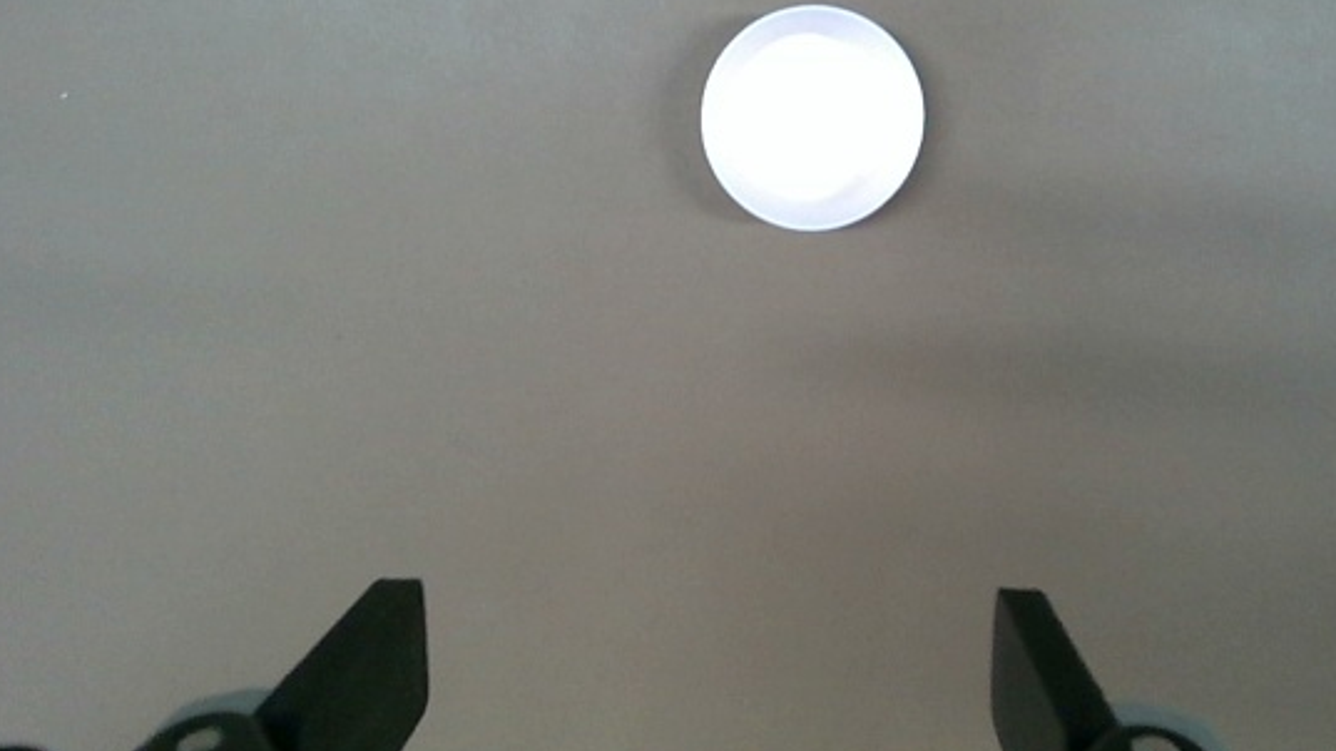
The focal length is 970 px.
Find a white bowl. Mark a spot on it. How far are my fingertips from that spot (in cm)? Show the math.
Where the fingertips would meet: at (711, 643), depth ~ 16.4 cm
White bowl: at (814, 120), depth ~ 55.8 cm
Forward = object depth - fingertip depth = 55.8 - 16.4 = 39.4 cm
Right of the fingertips ~ 3.5 cm
Down from the fingertips ~ -15.4 cm
Distance = sqrt(forward**2 + right**2 + down**2) = sqrt(39.4**2 + 3.5**2 + (-15.4)**2) = 42.4 cm
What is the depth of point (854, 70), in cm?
54.2
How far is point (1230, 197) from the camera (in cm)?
57.1
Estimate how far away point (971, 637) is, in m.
0.626
